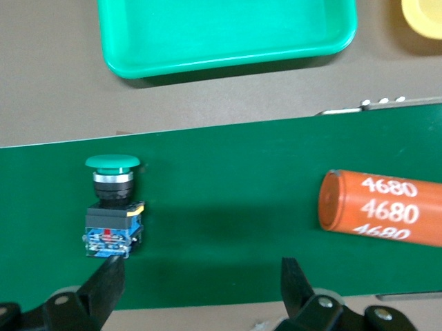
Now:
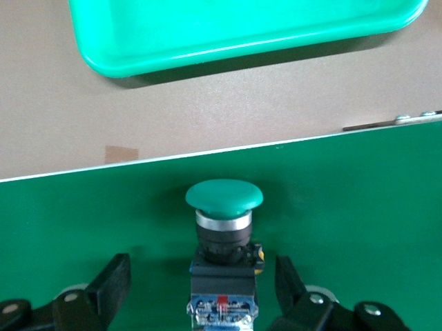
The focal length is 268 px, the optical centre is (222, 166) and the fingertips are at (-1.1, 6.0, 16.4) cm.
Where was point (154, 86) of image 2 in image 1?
[157, 87]
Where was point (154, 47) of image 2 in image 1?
[159, 59]
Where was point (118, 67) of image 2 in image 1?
[131, 71]
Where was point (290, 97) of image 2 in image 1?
[259, 100]
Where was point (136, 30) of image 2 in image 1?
[146, 46]
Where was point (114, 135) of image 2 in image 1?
[123, 123]
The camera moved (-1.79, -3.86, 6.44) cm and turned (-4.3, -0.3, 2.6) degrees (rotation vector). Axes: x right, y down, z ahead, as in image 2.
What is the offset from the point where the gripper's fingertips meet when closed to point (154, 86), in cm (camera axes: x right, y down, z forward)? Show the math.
Match in image 1: (157, 87)
Lens distortion: small
Without the rotation = (157, 87) rotated by (4.3, 0.3, -2.6) degrees = (153, 68)
Shift in y = 68 - 86 = -18 px
Pixels from centre = 68 - 166 = -98 px
Depth = (focal length * move down - pixels from centre * move ahead) / shift = (268 * (-3.86) - (-98) * 6.44) / (-18) = (-1034.48 - (-631.12)) / (-18) = -403.36 / (-18) = 22.4 cm
Right of the camera = (x - centre x) * depth / focal length = (154 - 222) * 22.4 / 268 = -5.7 cm
Down from the camera = (y - centre y) * depth / focal length = (86 - 166) * 22.4 / 268 = -6.7 cm
Offset = (right, down, depth) - fingertips = (-5.7, -6.7, 22.4) - (-1.1, 6.0, 16.4) = (-4.6, -12.7, 6.0) cm
Between the fingers? no
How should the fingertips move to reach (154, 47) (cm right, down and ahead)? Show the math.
Match in image 1: (159, 59)
Lens distortion: small
Without the rotation = (159, 59) rotated by (4.3, 0.3, -2.6) degrees = (153, 38)
Shift in y = 38 - 47 = -9 px, too small to triangulate
Depth ≈ 21.7 cm
Right of the camera = (x - centre x) * depth / focal length = (154 - 222) * 21.7 / 268 = -5.5 cm
Down from the camera = (y - centre y) * depth / focal length = (47 - 166) * 21.7 / 268 = -9.6 cm
Offset = (right, down, depth) - fingertips = (-5.5, -9.6, 21.7) - (-1.1, 6.0, 16.4) = (-4.4, -15.6, 5.3) cm
Between the fingers? no
